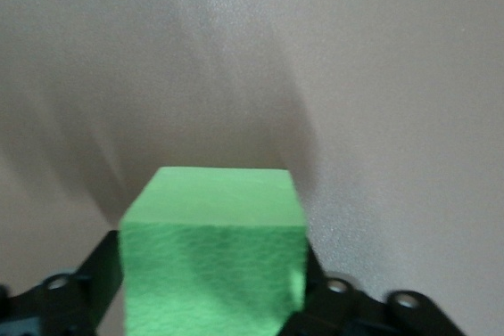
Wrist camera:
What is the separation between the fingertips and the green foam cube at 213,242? That's about 0.06 m.
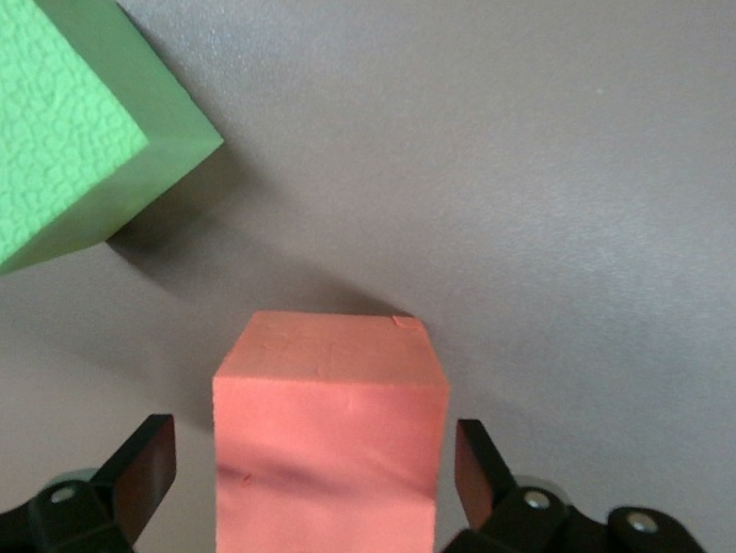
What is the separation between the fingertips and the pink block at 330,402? That's about 0.05 m.
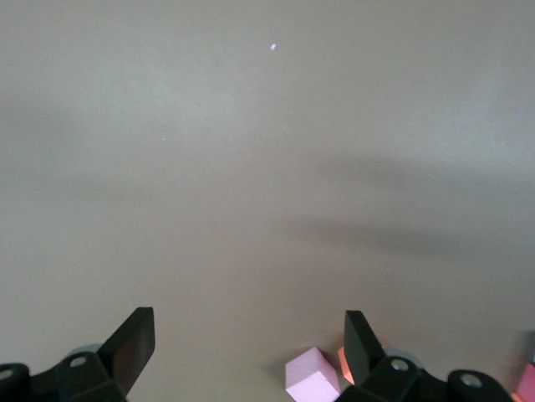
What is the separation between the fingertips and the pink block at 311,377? That's about 0.39 m.
